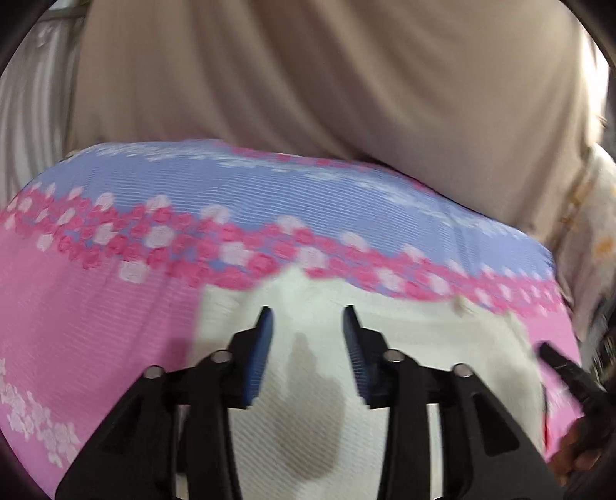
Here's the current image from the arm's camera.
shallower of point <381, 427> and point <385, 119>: Point <381, 427>
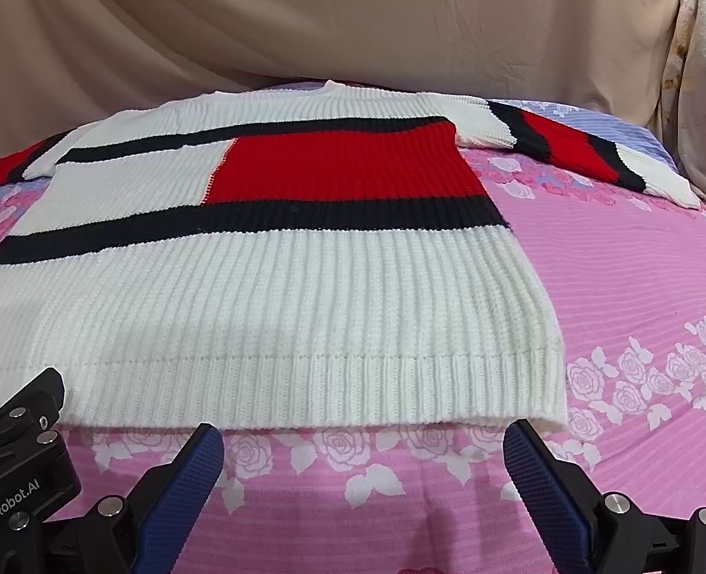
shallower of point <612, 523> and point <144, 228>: Point <612, 523>
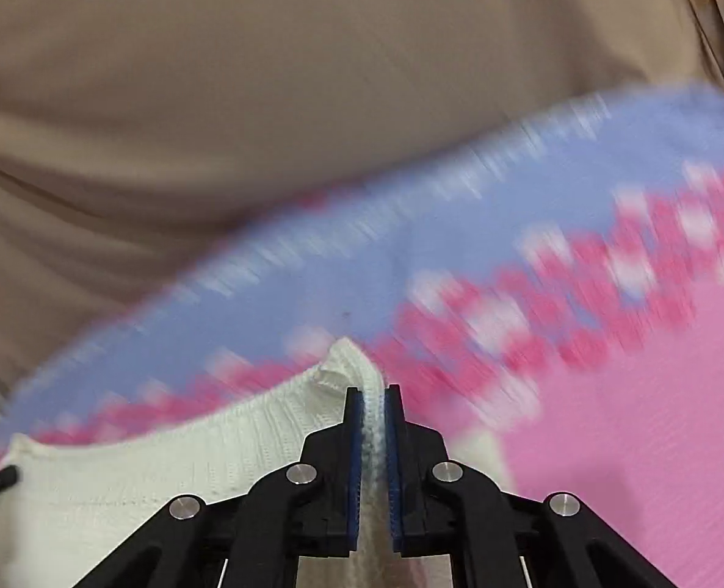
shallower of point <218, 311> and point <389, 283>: Point <389, 283>
